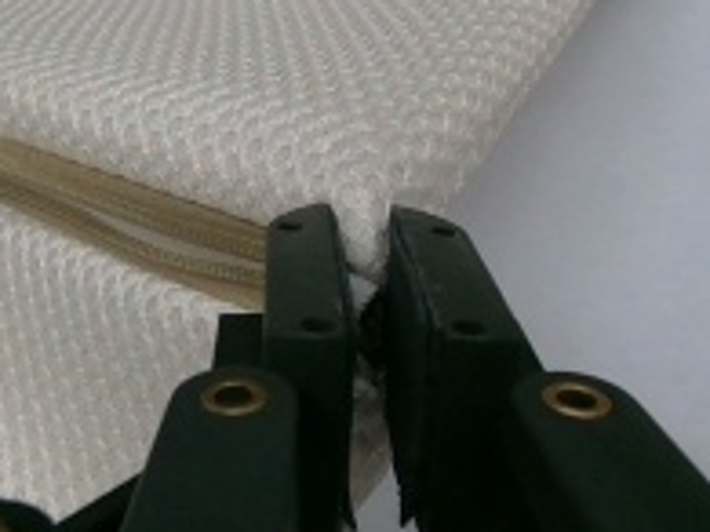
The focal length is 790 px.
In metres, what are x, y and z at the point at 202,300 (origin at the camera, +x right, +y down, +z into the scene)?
(-0.026, 0.006, 0.133)

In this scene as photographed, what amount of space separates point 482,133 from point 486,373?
7.7 centimetres

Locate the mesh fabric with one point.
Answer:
(362, 224)

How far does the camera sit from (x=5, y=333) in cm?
14.2

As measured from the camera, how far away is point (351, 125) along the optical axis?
0.419 ft

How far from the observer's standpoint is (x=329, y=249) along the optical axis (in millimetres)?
95

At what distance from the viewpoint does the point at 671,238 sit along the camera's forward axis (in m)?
0.175

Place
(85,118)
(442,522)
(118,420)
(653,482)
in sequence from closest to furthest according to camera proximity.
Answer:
(653,482)
(442,522)
(118,420)
(85,118)

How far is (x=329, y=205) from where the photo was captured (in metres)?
0.113

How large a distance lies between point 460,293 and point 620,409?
0.81 inches

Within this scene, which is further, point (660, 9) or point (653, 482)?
point (660, 9)

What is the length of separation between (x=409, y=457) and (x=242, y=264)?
6.1cm

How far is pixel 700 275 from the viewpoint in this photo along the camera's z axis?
0.170 metres

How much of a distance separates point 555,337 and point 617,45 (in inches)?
3.49

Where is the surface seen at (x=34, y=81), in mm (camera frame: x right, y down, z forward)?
(-66, -38, 157)

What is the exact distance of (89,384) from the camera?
130 mm

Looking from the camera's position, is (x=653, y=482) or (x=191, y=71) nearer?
(x=653, y=482)

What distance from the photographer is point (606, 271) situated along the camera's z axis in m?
0.171
